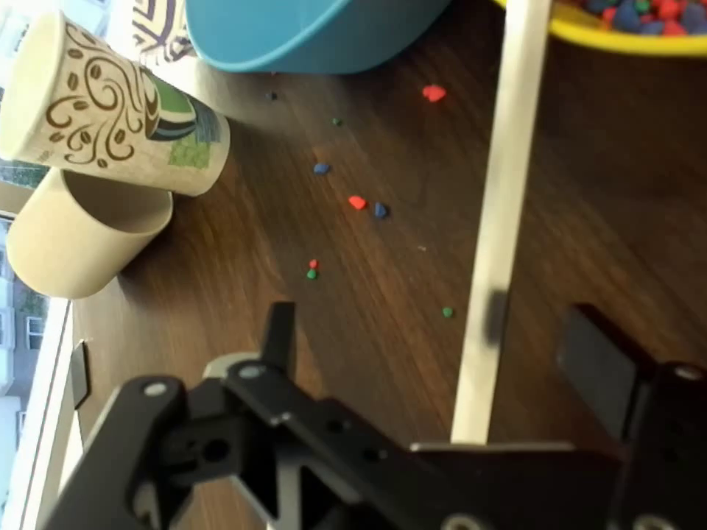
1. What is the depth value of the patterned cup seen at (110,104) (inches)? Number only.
11.0
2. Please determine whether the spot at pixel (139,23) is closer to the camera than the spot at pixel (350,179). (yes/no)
No.
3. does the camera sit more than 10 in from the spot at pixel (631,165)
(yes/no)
No.
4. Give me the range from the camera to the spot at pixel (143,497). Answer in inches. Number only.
3.3
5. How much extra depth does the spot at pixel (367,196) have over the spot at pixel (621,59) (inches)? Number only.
2.6
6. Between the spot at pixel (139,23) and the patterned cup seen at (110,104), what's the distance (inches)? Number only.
6.3
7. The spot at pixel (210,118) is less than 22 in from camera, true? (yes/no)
Yes.
